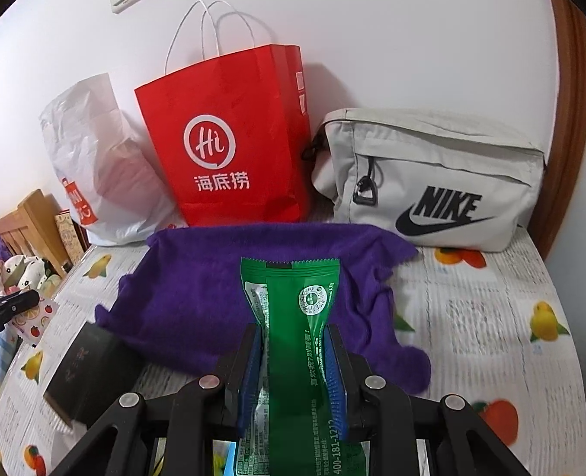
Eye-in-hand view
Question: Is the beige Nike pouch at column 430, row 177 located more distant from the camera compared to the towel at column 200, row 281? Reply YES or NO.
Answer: NO

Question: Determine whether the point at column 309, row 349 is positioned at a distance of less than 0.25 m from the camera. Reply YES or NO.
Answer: YES

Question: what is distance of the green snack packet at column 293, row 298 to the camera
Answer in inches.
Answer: 5.0 in

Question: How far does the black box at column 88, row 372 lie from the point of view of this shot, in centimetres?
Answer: 18.6 cm

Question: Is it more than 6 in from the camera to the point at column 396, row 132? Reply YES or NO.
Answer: YES

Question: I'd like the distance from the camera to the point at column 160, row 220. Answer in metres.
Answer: 0.449 m

